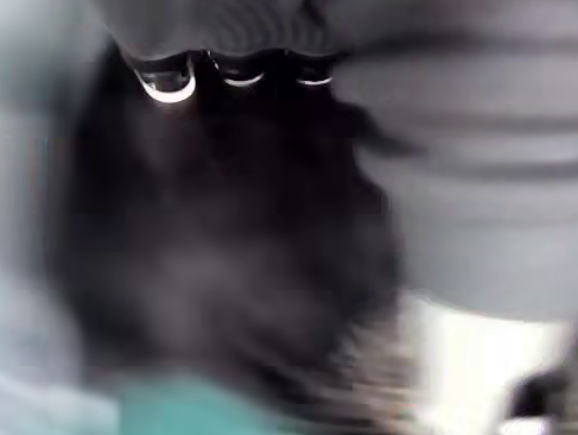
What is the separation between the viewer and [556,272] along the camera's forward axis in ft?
0.21

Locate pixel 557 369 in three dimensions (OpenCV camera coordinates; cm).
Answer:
(5.4, 3.1, 7.6)

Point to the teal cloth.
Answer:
[180,433]

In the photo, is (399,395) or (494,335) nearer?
(494,335)

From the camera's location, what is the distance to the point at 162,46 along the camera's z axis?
9.7 centimetres

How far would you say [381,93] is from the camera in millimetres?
65

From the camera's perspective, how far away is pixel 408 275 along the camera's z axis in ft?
0.27

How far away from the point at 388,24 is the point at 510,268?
0.05 meters

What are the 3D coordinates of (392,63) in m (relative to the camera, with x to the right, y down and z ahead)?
(0.018, -0.026, 0.064)

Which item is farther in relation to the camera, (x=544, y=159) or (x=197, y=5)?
(x=197, y=5)

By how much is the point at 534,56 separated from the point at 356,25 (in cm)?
3.1

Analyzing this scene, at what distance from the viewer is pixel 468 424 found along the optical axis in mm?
78

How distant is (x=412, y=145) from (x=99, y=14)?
81 millimetres

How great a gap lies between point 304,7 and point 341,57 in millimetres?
15

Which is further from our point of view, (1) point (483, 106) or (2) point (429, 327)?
(2) point (429, 327)

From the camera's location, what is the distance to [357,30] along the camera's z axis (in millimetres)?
68

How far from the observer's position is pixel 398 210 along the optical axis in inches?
3.76

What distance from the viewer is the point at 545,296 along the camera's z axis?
6.6 centimetres
